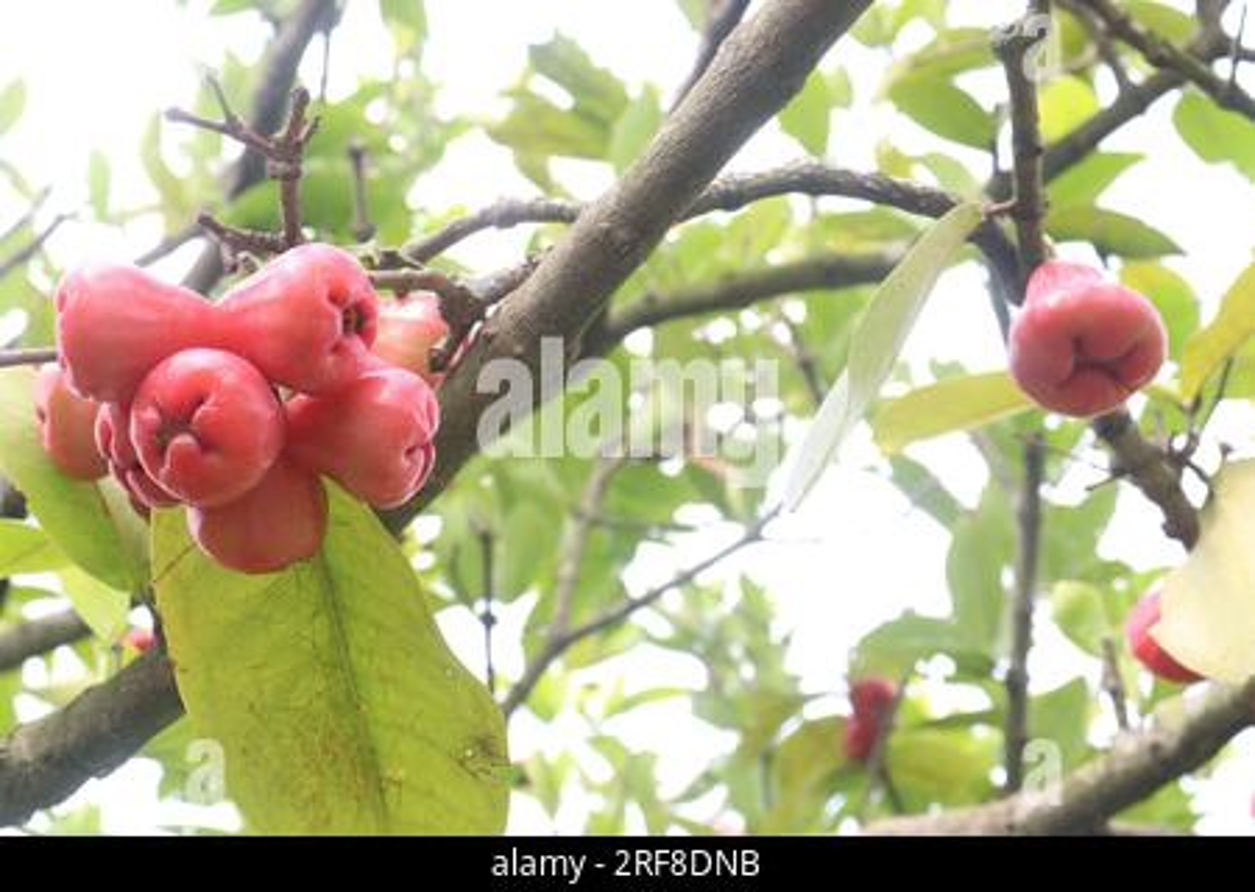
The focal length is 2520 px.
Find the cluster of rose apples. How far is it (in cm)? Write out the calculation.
Position in the image: (244, 397)
Edges: (37, 388), (436, 408)
Apparent span = √((436 - 37)² + (408 - 388)²) = 400 px
Physical span ≈ 11.6 cm
Depth = focal length × physical span / apparent span = 2520 × 11.6 / 400 = 73.1 cm
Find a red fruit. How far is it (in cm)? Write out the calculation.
Position in the image: (305, 319)
Edges: (224, 330), (377, 308)
Apparent span = √((377 - 224)² + (330 - 308)²) = 155 px
Physical span ≈ 4.5 cm
Depth = focal length × physical span / apparent span = 2520 × 4.5 / 155 = 73.2 cm
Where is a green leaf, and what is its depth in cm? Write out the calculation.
Position in the image: (333, 687)
Edges: (154, 531), (497, 832)
Apparent span = √((497 - 154)² + (832 - 531)²) = 456 px
Physical span ≈ 14.1 cm
Depth = focal length × physical span / apparent span = 2520 × 14.1 / 456 = 77.9 cm
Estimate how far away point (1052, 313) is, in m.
0.869
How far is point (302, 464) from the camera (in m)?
0.744
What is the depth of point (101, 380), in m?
0.730
